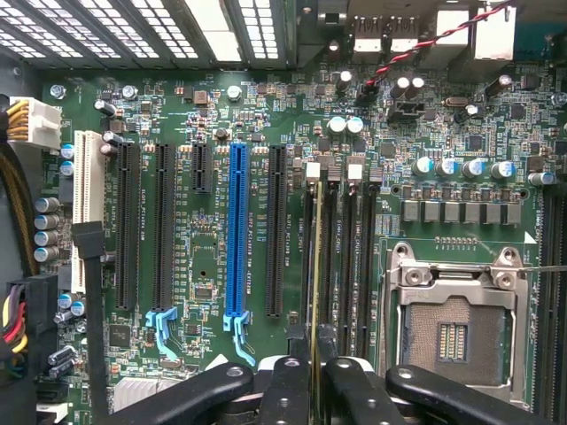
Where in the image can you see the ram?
(317, 266)

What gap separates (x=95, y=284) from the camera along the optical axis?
18.1 cm

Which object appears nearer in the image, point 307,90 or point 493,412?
point 493,412

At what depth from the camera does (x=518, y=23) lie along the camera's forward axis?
0.16 metres

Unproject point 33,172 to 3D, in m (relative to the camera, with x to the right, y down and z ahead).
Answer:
(-0.138, -0.025, 0.191)

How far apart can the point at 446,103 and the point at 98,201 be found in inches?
7.61

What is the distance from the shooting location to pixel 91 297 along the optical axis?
18.1cm

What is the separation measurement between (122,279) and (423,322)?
0.16m

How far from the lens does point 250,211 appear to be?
0.19 meters

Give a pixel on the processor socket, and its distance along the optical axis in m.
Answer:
(452,327), 0.183 m

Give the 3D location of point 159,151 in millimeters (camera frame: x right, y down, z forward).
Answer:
(-64, -34, 183)

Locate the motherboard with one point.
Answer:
(196, 293)

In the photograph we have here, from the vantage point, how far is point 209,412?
0.09 metres

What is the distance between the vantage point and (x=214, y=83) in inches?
7.50

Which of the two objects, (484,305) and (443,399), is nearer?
(443,399)

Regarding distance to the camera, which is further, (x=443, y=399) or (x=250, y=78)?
(x=250, y=78)

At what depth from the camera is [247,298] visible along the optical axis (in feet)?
0.63

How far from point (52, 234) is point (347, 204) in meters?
0.16

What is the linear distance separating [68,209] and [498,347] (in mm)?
247

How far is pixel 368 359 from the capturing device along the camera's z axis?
18.6cm
